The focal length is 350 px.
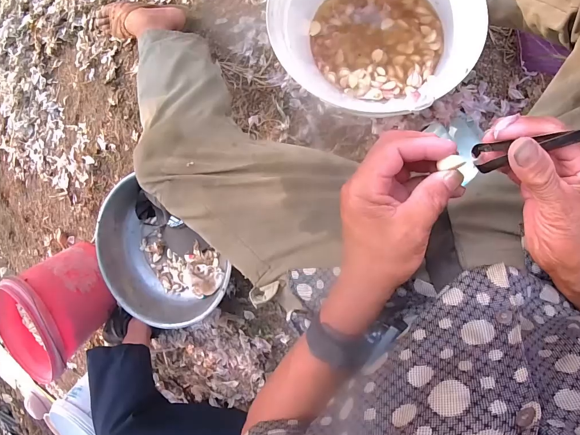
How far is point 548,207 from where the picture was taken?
196 mm

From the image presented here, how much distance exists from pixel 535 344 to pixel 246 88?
2.395ft

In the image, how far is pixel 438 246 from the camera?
311mm

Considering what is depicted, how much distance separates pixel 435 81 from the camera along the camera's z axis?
0.51 m

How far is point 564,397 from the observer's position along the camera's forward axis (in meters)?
0.14

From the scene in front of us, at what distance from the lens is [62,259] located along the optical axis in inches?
34.21

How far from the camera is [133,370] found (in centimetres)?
73.2

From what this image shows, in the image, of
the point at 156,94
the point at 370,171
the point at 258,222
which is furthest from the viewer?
the point at 156,94

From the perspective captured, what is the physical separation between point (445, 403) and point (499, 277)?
0.11m

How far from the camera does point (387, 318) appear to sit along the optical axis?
0.32 meters

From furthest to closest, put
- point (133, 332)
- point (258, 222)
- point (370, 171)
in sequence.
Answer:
point (133, 332)
point (258, 222)
point (370, 171)

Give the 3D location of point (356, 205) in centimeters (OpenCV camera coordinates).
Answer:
(4.8, -0.9, 25.6)

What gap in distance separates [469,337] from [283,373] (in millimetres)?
188

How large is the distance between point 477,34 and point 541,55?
0.987ft

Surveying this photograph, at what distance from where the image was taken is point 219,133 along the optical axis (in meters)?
0.47

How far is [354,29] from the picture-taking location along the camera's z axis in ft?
1.91

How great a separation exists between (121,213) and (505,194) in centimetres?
86.7

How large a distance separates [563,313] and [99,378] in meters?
0.87

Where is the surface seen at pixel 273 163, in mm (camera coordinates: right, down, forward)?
(-21, -67, 431)

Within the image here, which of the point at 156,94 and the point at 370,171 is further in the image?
the point at 156,94

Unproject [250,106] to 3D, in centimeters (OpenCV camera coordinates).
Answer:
(-9.4, -24.9, 76.1)

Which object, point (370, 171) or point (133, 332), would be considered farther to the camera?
point (133, 332)
